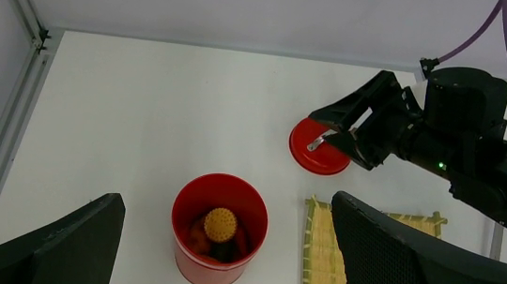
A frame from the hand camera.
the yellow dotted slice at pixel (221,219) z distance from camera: 501mm
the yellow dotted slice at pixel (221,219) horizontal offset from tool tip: 5mm to the left
